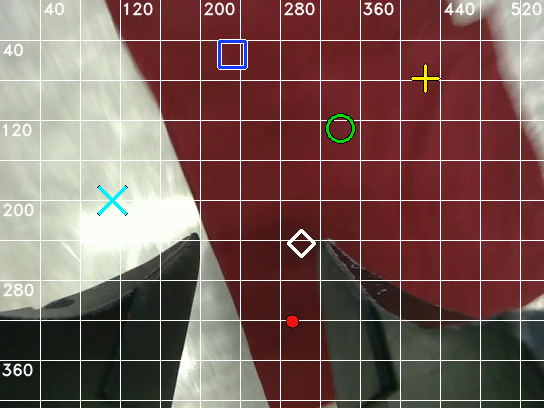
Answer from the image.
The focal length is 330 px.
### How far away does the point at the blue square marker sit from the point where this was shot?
I'd say 25.0 cm.

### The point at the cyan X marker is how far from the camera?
Depth: 23.6 cm.

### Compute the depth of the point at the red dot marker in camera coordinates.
Maybe 24.6 cm.

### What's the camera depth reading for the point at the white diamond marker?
The depth is 25.2 cm.

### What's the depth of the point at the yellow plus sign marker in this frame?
Approximately 27.4 cm.

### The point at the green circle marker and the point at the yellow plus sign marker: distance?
Around 8.7 cm.

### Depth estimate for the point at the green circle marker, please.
26.0 cm from the camera.

